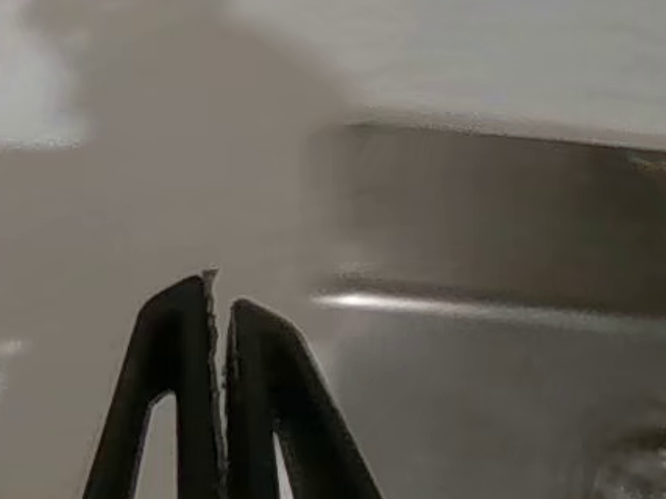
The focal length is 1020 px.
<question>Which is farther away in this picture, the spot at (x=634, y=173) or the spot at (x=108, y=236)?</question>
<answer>the spot at (x=634, y=173)</answer>
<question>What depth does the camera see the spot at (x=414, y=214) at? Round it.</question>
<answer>about 39 cm</answer>
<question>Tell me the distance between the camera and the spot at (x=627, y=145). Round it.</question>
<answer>about 42 cm</answer>
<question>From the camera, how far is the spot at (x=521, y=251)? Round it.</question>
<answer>about 40 cm</answer>
